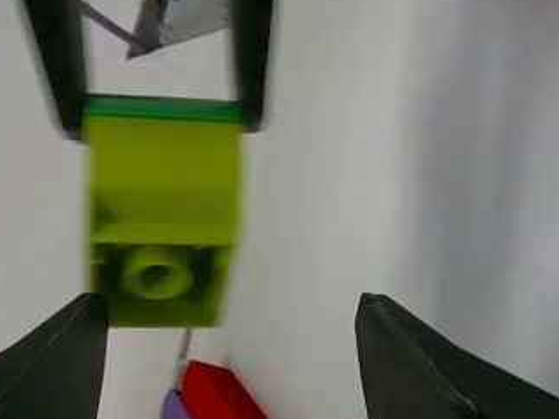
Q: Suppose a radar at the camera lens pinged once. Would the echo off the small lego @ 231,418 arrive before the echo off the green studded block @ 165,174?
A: no
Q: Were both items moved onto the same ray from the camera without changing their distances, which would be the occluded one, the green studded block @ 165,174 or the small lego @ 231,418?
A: the small lego
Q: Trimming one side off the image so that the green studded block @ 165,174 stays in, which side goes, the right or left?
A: right
